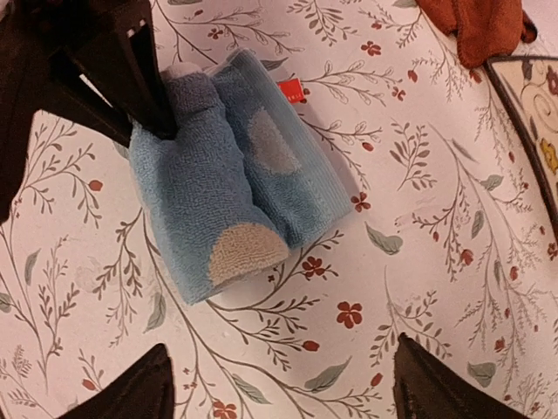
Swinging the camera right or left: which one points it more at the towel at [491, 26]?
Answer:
Right.
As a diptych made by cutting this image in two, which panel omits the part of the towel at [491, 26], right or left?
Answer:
Left.
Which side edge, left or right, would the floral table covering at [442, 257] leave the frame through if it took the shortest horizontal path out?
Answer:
Right.
